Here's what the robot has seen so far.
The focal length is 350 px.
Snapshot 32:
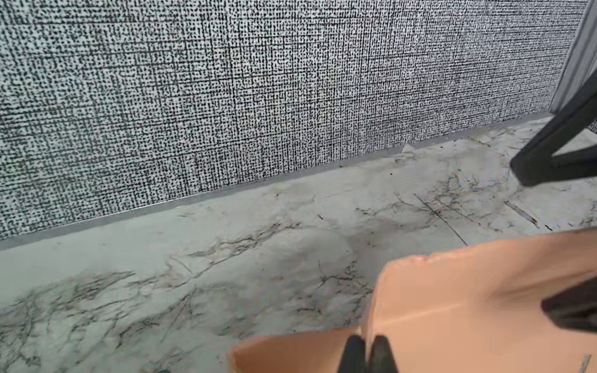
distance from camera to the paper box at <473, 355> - 146 mm
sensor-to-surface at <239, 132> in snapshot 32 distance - 409 mm
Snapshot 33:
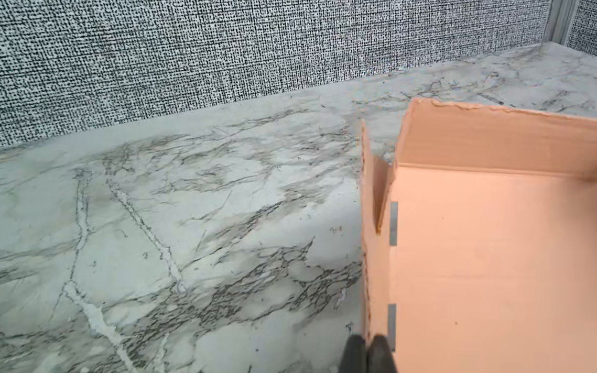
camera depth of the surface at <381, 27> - 542 mm
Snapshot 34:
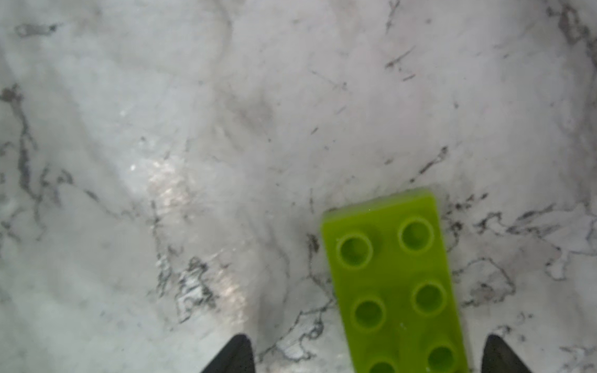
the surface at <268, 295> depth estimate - 110 mm
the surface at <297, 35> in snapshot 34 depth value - 96 mm
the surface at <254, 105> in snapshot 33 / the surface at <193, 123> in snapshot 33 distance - 79 mm
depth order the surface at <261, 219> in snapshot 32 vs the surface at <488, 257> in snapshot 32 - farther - the surface at <261, 219> in snapshot 32
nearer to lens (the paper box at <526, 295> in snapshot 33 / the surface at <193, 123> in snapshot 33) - the paper box at <526, 295> in snapshot 33
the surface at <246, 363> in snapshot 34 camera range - 98 mm
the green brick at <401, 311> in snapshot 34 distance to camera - 95 mm
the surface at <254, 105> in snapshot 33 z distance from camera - 480 mm
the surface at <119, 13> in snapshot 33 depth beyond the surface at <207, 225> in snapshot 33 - 142 mm
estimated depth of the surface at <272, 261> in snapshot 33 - 270 mm
